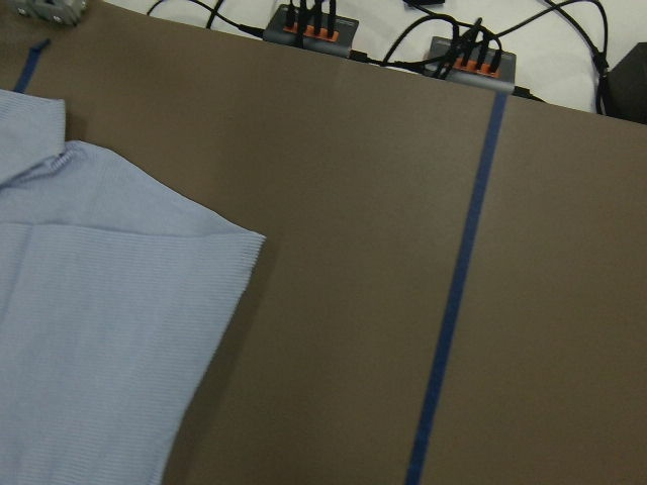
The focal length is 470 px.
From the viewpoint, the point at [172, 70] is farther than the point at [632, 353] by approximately 0.062 metres.
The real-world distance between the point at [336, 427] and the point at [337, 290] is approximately 0.098 metres.
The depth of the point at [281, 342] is 0.347 metres.
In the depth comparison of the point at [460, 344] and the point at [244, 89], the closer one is the point at [460, 344].
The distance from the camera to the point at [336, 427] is 0.332 metres.
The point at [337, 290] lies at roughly 0.356 metres from the camera.
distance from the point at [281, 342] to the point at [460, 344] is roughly 0.132 metres
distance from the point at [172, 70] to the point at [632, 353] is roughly 0.431 metres
